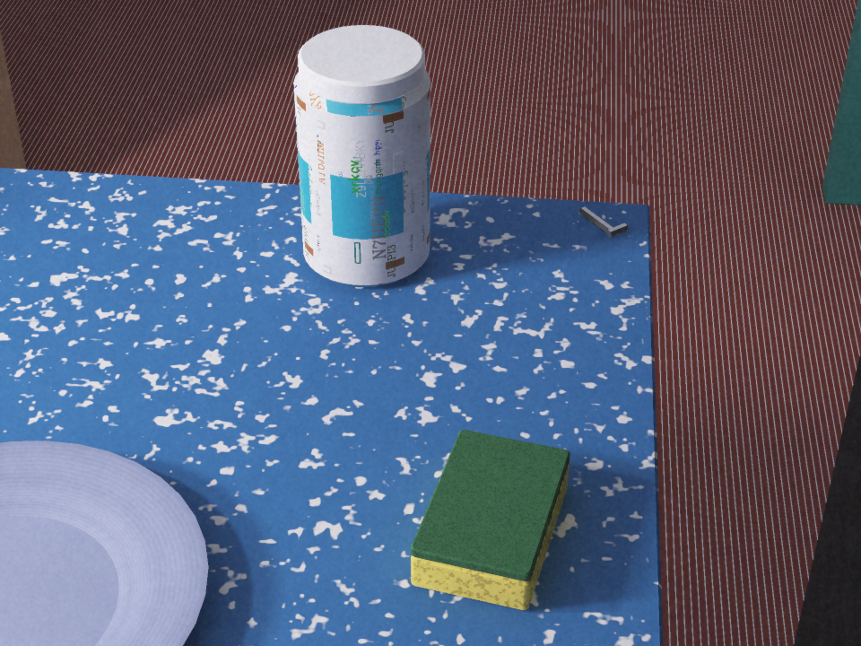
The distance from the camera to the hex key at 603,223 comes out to 1033 millimeters.
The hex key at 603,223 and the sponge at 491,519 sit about 319 millimeters from each other.
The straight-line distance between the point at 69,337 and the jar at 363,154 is 216 millimeters.
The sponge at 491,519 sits 777 millimeters from the camera.
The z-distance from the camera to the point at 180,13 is 3148 millimeters.
